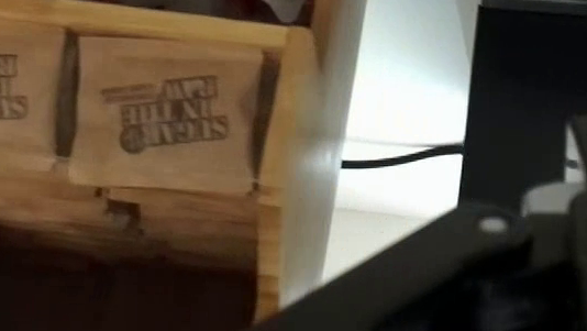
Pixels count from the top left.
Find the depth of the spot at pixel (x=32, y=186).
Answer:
About 33.5 centimeters.
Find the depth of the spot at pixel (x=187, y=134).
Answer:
About 28.4 centimeters.
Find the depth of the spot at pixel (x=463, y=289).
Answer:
About 10.9 centimeters.
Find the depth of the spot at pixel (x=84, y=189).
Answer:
About 33.3 centimeters.
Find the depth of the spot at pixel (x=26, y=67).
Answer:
About 29.4 centimeters.
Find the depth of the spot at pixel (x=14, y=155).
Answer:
About 29.9 centimeters.
